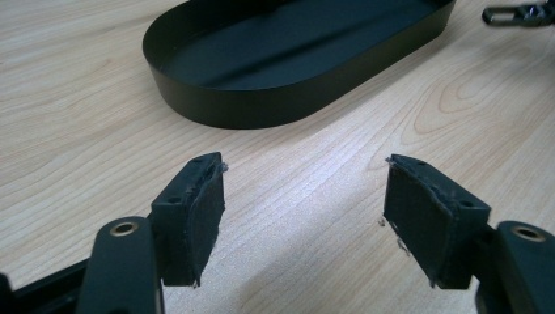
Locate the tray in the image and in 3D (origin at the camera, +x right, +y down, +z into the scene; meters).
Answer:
(262,104), at (-0.009, -0.031, 0.167)

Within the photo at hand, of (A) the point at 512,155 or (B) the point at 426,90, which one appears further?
(B) the point at 426,90

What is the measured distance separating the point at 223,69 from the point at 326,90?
0.088 m

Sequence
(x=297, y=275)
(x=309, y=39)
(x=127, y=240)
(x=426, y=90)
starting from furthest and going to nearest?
(x=309, y=39)
(x=426, y=90)
(x=297, y=275)
(x=127, y=240)

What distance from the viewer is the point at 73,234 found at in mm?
138

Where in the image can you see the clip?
(521, 13)

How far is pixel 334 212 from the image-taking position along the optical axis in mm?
142

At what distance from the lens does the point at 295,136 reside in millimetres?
177

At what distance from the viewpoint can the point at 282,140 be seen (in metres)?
0.175

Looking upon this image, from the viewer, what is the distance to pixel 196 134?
0.594 feet

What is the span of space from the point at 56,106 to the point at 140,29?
0.389 feet

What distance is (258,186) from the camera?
0.154 meters

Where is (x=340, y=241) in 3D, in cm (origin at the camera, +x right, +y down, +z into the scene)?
(2.9, 3.9, 13.2)

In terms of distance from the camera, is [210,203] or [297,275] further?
[297,275]

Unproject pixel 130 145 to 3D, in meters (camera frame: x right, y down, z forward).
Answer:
(-0.091, -0.007, 0.176)

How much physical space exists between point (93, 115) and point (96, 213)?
84 millimetres

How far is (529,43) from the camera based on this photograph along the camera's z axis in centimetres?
23.9

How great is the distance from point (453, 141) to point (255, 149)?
0.119 m

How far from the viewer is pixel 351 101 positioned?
198mm
